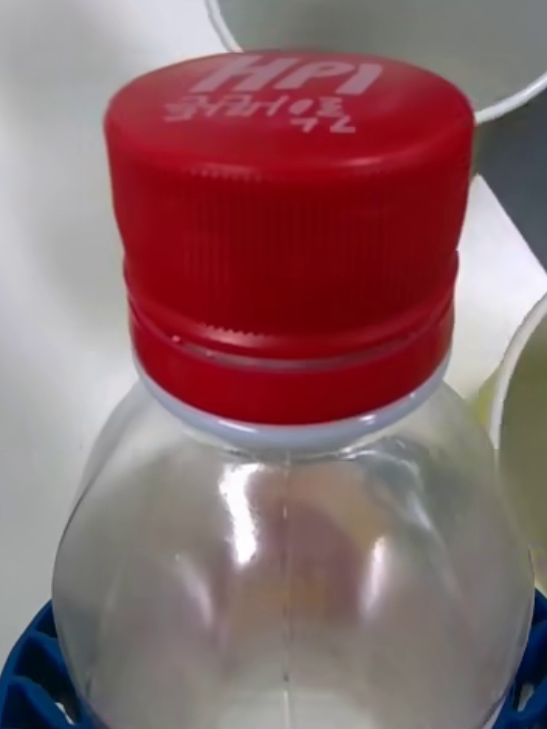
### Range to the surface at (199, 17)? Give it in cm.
It's 57.8 centimeters away.

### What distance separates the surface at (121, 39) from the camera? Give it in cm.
That's 58.2 centimeters.

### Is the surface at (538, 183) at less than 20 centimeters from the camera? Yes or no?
No.

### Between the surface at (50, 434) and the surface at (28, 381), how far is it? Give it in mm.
Close to 50 millimeters.

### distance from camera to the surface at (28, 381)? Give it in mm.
Estimated at 523 millimeters.

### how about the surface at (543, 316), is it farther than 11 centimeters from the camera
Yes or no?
Yes.

